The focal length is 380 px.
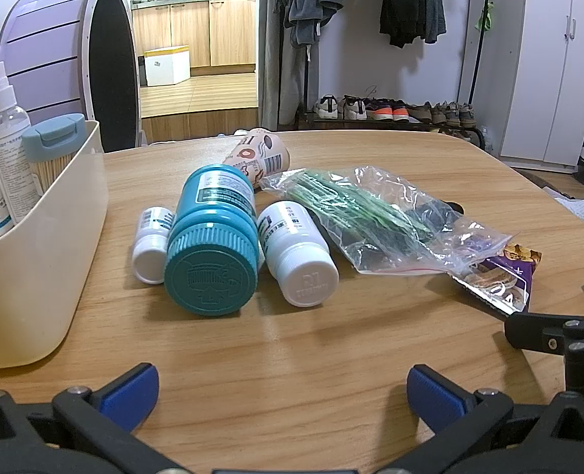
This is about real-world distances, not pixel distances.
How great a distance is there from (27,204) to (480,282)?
0.32 m

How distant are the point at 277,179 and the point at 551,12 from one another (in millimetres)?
2184

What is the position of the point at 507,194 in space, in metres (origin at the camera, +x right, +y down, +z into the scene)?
(0.215, -0.048, 0.334)

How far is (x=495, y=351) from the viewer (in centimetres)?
16.5

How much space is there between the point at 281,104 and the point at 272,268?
1.86 m

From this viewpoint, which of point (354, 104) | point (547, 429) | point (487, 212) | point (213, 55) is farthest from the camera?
point (213, 55)

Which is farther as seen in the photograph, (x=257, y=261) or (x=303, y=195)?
(x=303, y=195)

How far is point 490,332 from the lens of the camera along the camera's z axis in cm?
17.6

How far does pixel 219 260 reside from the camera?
16.5 centimetres

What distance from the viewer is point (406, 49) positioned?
1930 millimetres

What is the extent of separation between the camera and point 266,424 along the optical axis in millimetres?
133

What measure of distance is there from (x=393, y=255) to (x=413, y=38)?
1962 mm

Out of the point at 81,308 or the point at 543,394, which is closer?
the point at 543,394

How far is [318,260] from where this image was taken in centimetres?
17.9

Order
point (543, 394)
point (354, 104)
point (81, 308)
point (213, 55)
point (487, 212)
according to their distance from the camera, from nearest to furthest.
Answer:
point (543, 394) < point (81, 308) < point (487, 212) < point (354, 104) < point (213, 55)

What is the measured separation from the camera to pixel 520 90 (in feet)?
5.42

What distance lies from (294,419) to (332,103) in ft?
6.02

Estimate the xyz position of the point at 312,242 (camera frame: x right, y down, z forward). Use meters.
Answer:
(0.010, 0.003, 0.188)

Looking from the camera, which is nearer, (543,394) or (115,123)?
(543,394)

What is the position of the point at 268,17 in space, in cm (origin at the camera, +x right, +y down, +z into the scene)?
(-11.3, -111.4, 167.3)

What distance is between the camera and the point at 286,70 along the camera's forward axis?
70.63 inches

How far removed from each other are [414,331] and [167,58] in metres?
3.17

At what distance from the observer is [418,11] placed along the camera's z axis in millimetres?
1414
